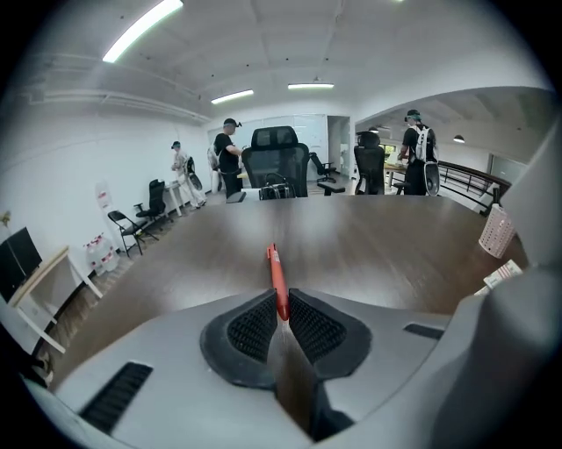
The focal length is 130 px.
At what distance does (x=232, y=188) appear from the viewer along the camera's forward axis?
6.561 feet

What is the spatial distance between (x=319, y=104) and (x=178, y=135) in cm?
458.2

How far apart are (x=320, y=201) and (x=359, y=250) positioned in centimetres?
25.6

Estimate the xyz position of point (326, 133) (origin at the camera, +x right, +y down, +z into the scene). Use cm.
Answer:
(153.5, -315.9, 398.1)

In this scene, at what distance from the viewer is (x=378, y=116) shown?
278.0cm

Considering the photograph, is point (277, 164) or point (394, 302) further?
point (277, 164)

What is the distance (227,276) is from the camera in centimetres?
17.9

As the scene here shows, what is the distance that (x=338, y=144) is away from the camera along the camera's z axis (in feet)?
14.203

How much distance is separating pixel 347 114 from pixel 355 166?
1.893 m

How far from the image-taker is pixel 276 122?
12.741ft

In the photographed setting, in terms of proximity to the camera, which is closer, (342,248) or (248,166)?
(342,248)

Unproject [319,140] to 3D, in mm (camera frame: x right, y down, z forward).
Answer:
(1292, -2915, 4099)

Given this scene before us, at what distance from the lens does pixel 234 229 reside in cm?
30.8

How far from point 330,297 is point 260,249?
0.541 feet

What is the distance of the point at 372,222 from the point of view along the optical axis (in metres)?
0.274

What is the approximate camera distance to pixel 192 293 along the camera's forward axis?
15.2cm

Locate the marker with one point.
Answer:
(277, 276)

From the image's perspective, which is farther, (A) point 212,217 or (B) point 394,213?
(A) point 212,217
